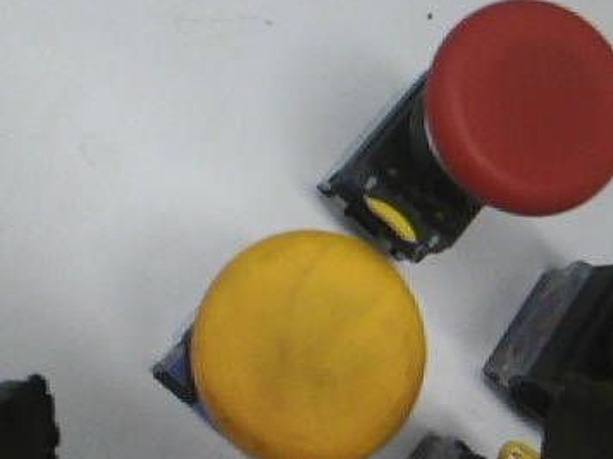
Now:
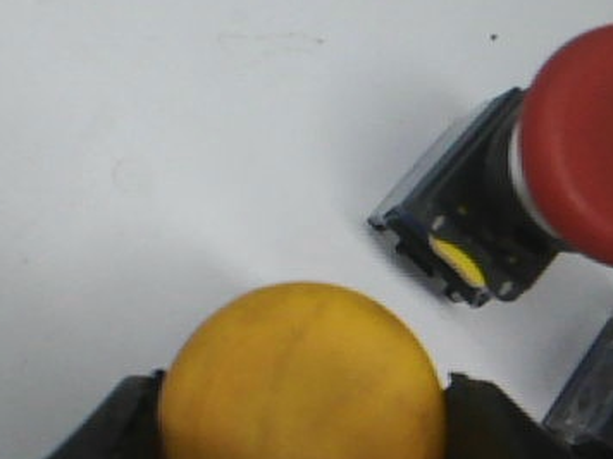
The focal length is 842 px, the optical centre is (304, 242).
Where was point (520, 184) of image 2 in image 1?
[432, 145]
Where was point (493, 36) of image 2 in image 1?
[429, 15]
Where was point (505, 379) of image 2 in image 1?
[447, 330]
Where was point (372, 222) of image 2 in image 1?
[321, 188]
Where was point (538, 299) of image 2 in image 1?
[472, 256]
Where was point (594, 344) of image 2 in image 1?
[529, 297]
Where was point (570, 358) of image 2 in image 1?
[508, 310]
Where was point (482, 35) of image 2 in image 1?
[420, 14]
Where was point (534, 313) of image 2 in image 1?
[472, 269]
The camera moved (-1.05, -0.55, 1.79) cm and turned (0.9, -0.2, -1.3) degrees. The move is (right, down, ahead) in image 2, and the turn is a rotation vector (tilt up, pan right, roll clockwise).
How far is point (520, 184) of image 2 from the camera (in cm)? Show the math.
In image 1: (432, 145)
Lens distortion: small
Without the rotation = (432, 145) rotated by (-0.9, 0.2, 1.3) degrees = (437, 161)
Shift in x = 437 − 520 = -83 px
Pixels from centre = 437 − 304 = 133 px
Depth = (focal length × move right − pixels from centre × move ahead) / shift = (842 × (-1.05) − 133 × 1.79) / (-83) = (-884.1 − 238.07) / (-83) = -1122.17 / (-83) = 13.5 cm
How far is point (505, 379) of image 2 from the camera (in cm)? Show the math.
In image 1: (447, 330)
Lens distortion: small
Without the rotation = (447, 330) rotated by (-0.9, 0.2, 1.3) degrees = (448, 347)
Shift in x = 448 − 505 = -57 px
Pixels from centre = 448 − 304 = 144 px
Depth = (focal length × move right − pixels from centre × move ahead) / shift = (842 × (-1.05) − 144 × 1.79) / (-57) = (-884.1 − 257.76) / (-57) = -1141.86 / (-57) = 20.0 cm
